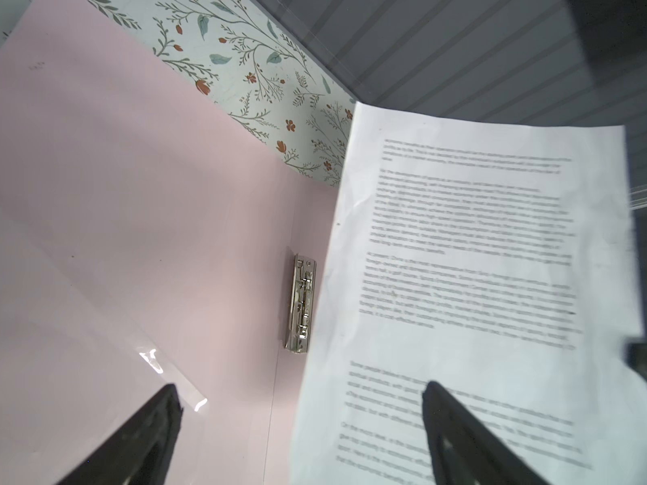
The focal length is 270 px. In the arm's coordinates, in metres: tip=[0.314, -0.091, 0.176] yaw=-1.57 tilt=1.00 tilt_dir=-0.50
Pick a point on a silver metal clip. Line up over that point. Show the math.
Silver metal clip: at (301, 300)
Going straight down, the gripper lands at: (173, 375)
Offset right in the picture ≈ 0.121 m
Offset up in the picture ≈ 0.066 m
Picture right, in the arm's axes = (cos(yaw), sin(yaw)) = (cos(-1.57), sin(-1.57)) = (0.001, -1.000)
Picture up, in the arm's axes = (-sin(yaw), cos(yaw)) = (1.000, 0.001)
Move = offset right × picture right + offset up × picture up = 0.121 × (0.001, -1.000) + 0.066 × (1.000, 0.001) = (0.066, -0.121) m
New position = tip + move = (0.314, -0.091) + (0.066, -0.121) = (0.380, -0.212) m
Distance to move = √(0.066² + (-0.121)²) = 0.138 m
Lined up already (within 0.02 m)? 0.138 ≥ 0.02, so no
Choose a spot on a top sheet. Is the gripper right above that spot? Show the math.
Top sheet: at (479, 288)
Going straight down, the gripper lands at: (173, 375)
Offset right in the picture ≈ 0.154 m
Offset up in the picture ≈ 0.054 m
Picture right, in the arm's axes = (cos(yaw), sin(yaw)) = (cos(-1.57), sin(-1.57)) = (0.001, -1.000)
Picture up, in the arm's axes = (-sin(yaw), cos(yaw)) = (1.000, 0.001)
Move = offset right × picture right + offset up × picture up = 0.154 × (0.001, -1.000) + 0.054 × (1.000, 0.001) = (0.054, -0.154) m
New position = tip + move = (0.314, -0.091) + (0.054, -0.154) = (0.368, -0.245) m
Distance to move = √(0.054² + (-0.154)²) = 0.163 m
Lined up (within 0.02 m)? 0.163 ≥ 0.02, so no
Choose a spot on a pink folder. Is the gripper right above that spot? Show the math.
Pink folder: at (112, 224)
Going straight down, the gripper lands at: (173, 375)
Offset right in the picture ≈ -0.063 m
Offset up in the picture ≈ 0.103 m
Picture right, in the arm's axes = (cos(yaw), sin(yaw)) = (cos(-1.57), sin(-1.57)) = (0.001, -1.000)
Picture up, in the arm's axes = (-sin(yaw), cos(yaw)) = (1.000, 0.001)
Move = offset right × picture right + offset up × picture up = -0.063 × (0.001, -1.000) + 0.103 × (1.000, 0.001) = (0.103, 0.063) m
New position = tip + move = (0.314, -0.091) + (0.103, 0.063) = (0.417, -0.028) m
Distance to move = √(0.103² + 0.063²) = 0.121 m
Lined up (within 0.02 m)? 0.121 ≥ 0.02, so no
